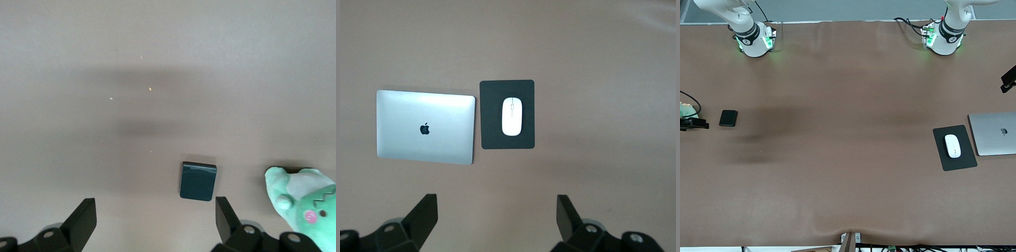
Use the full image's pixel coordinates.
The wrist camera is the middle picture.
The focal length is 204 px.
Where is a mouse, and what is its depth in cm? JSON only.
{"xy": [511, 116], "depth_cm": 60.5}
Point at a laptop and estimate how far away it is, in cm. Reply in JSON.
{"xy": [425, 126], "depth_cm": 62.2}
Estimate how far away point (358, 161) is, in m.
0.647
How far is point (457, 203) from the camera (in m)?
0.654
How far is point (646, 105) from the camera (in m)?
0.604
